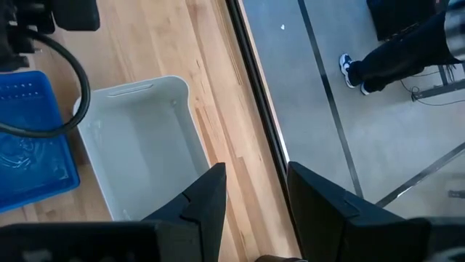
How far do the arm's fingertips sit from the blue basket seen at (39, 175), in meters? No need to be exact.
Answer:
0.37 m
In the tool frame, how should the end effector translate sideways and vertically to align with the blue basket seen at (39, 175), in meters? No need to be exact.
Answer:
left 0.29 m; down 0.12 m
